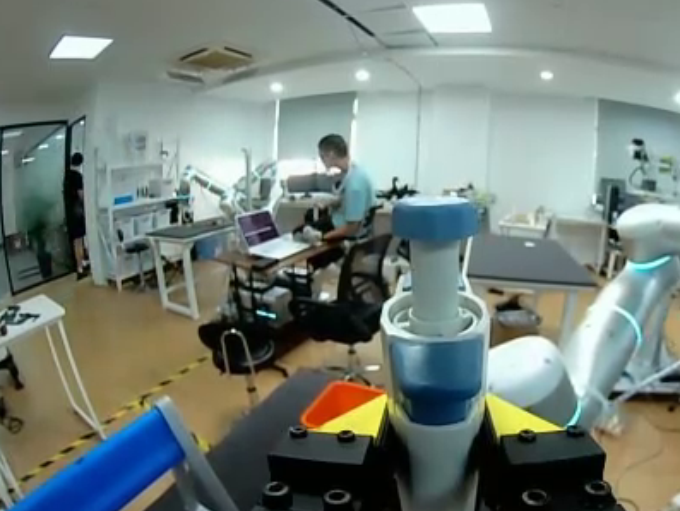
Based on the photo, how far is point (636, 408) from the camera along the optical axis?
1461 mm

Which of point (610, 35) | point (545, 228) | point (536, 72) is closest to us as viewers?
point (610, 35)

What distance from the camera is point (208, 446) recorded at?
5.313ft

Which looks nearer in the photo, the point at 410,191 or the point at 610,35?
the point at 610,35

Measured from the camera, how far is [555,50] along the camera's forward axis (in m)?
2.69

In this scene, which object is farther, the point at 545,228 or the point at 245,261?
the point at 545,228

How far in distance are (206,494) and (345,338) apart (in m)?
1.29

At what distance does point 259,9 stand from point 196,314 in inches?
105.50

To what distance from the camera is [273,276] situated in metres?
3.27

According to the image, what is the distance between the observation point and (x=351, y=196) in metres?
2.63

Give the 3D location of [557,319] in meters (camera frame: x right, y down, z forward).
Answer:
(1.925, 0.590, 2.807)

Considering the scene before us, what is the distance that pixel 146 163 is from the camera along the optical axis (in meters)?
4.22

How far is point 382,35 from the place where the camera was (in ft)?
10.33

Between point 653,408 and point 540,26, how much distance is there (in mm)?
3098

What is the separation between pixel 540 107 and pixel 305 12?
3451 mm

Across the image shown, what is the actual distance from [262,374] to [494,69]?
395.8cm

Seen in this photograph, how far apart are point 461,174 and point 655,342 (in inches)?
142.88

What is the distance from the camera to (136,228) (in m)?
4.16

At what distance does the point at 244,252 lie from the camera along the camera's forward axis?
2.32m

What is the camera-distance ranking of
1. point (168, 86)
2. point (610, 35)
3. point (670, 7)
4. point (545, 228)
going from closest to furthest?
1. point (670, 7)
2. point (610, 35)
3. point (545, 228)
4. point (168, 86)

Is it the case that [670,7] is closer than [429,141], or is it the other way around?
[670,7]

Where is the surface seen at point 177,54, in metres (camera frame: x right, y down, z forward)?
(-1.985, -2.195, 3.368)

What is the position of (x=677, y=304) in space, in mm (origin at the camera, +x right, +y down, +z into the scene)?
(3715, 559, 2746)
